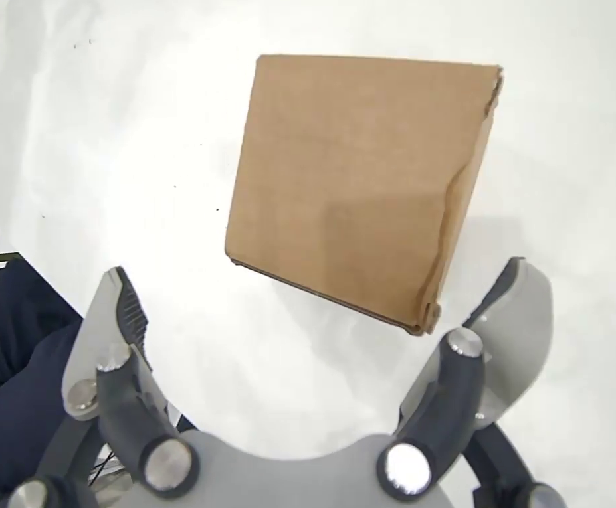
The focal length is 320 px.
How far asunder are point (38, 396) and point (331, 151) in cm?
64.0

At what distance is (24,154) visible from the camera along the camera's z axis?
0.313 m

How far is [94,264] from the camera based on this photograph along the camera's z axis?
0.291 m

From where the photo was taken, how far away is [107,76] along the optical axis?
0.252 m

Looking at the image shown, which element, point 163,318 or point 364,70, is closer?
point 364,70

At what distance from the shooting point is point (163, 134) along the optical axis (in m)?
0.238

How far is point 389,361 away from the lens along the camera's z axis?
19.4 centimetres

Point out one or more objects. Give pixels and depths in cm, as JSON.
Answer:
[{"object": "carton", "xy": [350, 175], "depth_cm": 10.7}]

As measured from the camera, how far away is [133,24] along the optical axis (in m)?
0.234

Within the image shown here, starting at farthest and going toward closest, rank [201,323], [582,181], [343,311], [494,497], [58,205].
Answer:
[58,205]
[201,323]
[343,311]
[582,181]
[494,497]

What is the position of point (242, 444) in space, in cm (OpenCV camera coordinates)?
(-5.4, 15.4, 25.3)

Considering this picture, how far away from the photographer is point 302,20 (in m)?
0.186

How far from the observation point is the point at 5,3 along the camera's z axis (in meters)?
0.301

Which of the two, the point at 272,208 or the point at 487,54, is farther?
the point at 487,54

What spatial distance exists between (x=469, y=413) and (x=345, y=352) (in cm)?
14.3

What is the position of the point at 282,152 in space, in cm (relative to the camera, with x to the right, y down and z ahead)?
(-1.0, -3.8, 11.5)
